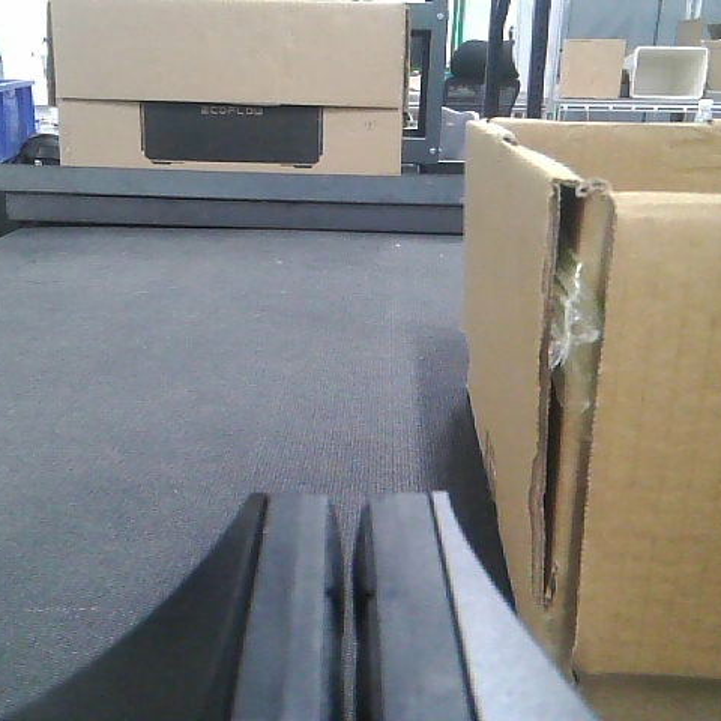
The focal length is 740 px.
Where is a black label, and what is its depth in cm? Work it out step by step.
Position in the image: (181, 131)
Opposite edges: (142, 131), (320, 135)
Span in pixels = sqrt((320 - 142)**2 + (135 - 131)**2) = 178 px
Physical span ~ 24.8 cm
Distance = focal length * physical span / span in pixels = 740 * 24.8 / 178 = 103.1 cm
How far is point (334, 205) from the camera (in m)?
1.058
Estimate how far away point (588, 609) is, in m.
0.239
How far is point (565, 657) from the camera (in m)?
0.251
